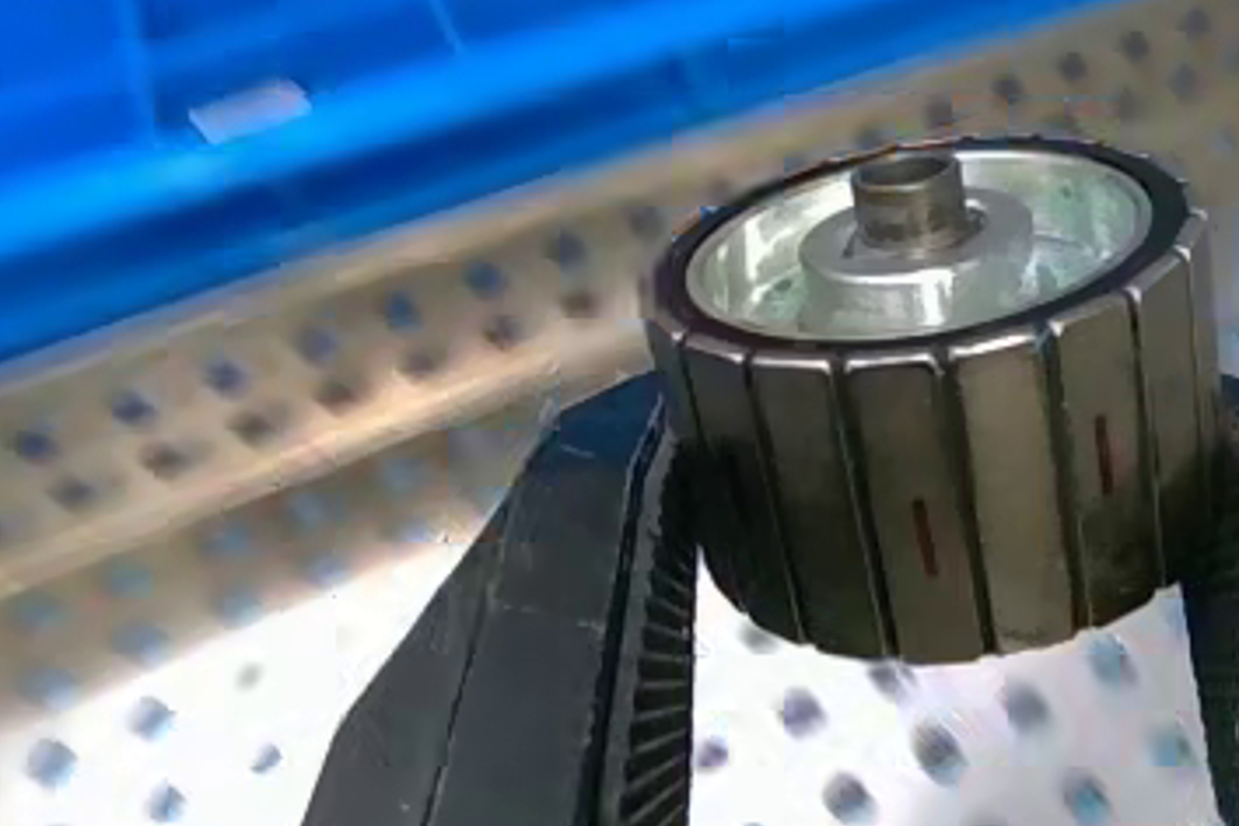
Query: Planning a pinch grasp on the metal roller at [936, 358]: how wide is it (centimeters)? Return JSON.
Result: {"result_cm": 3.3}
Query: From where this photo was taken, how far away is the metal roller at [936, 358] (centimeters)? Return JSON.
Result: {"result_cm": 7.5}
